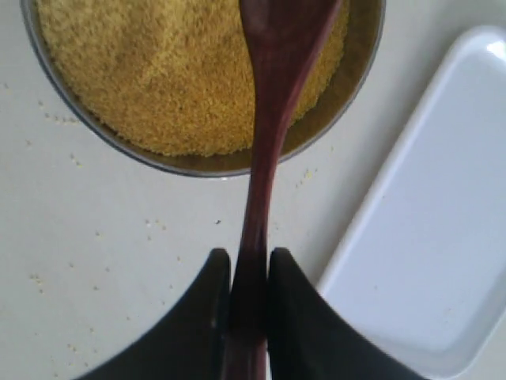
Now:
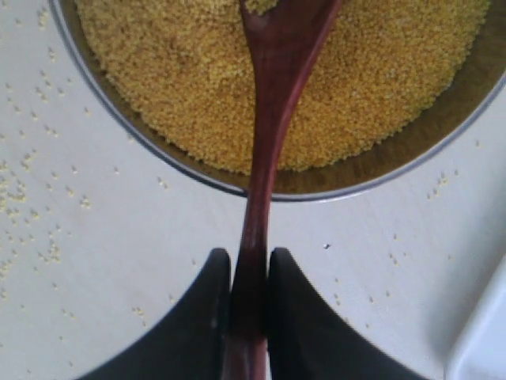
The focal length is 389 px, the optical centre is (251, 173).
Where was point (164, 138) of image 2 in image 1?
[98, 119]
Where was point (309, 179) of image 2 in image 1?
[212, 163]
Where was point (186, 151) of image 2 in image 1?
[116, 131]
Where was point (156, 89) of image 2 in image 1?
[96, 77]
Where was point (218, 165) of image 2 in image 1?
[143, 146]
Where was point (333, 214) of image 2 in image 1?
[225, 196]
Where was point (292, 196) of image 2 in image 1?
[201, 174]
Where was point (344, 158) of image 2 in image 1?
[240, 149]
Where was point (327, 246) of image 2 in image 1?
[218, 222]
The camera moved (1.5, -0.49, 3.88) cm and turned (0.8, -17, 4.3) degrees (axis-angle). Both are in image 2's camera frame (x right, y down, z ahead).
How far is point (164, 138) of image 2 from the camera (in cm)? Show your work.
Same point in image 1: (98, 119)
Lens distortion: small
Without the rotation = (98, 119) rotated by (-0.8, 17, -4.3) degrees = (218, 135)
Shift in x = 218 - 164 = 54 px
Pixels from centre = 218 - 251 = -33 px
Depth = (focal length * move right - pixels from centre * move ahead) / shift = (389 * 1.5 - (-33) * 3.88) / 54 = (583.5 - (-128.04)) / 54 = 711.54 / 54 = 13.2 cm
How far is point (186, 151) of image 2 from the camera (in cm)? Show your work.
Same point in image 1: (116, 131)
Lens distortion: small
Without the rotation = (116, 131) rotated by (-0.8, 17, -4.3) degrees = (234, 144)
Shift in x = 234 - 186 = 48 px
Pixels from centre = 234 - 251 = -17 px
Depth = (focal length * move right - pixels from centre * move ahead) / shift = (389 * 1.5 - (-17) * 3.88) / 48 = (583.5 - (-65.96)) / 48 = 649.46 / 48 = 13.5 cm
